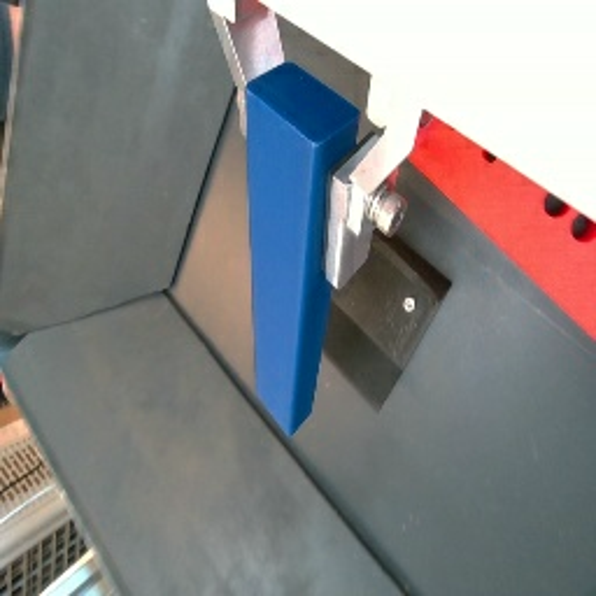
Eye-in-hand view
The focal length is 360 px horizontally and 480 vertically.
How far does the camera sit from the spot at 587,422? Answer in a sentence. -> In this image, the depth of the spot at 587,422 is roughly 0.285 m.
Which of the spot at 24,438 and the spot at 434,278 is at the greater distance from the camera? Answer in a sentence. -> Between the spot at 24,438 and the spot at 434,278, the more distant from the lens is the spot at 24,438.
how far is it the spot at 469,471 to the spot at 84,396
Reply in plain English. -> Straight-line distance, the spot at 469,471 to the spot at 84,396: 0.448 m.
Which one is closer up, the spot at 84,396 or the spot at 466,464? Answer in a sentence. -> In this photo, of the spot at 84,396 and the spot at 466,464, the one closer to the camera is the spot at 466,464.
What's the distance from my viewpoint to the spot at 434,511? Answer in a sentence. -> The spot at 434,511 appears at a camera distance of 0.356 m.
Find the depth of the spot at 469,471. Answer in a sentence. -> Looking through the camera, the spot at 469,471 is about 0.335 m away.
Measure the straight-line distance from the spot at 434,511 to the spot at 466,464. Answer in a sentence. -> From the spot at 434,511 to the spot at 466,464 it is 0.051 m.
